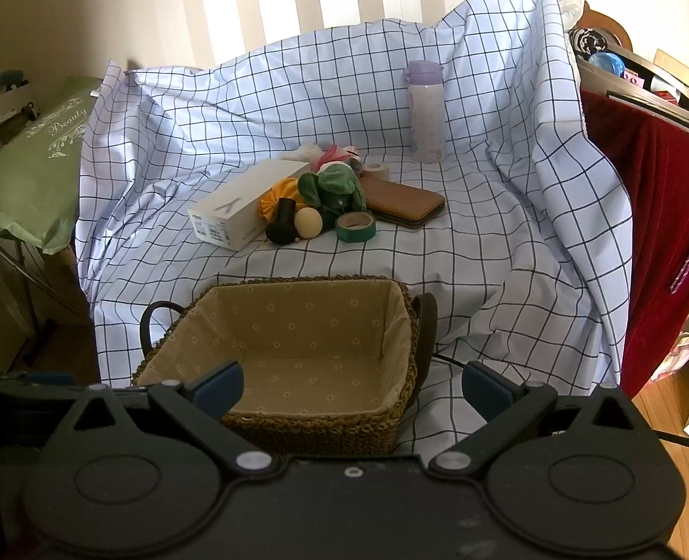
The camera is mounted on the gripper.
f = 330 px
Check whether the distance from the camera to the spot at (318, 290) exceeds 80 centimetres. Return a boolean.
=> false
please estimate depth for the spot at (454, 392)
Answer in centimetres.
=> 29.0 centimetres
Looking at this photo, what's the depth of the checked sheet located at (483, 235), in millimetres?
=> 376 millimetres
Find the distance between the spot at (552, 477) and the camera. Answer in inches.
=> 1.7 inches
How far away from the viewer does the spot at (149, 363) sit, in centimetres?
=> 26.4 centimetres
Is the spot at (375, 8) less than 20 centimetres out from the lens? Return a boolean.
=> false
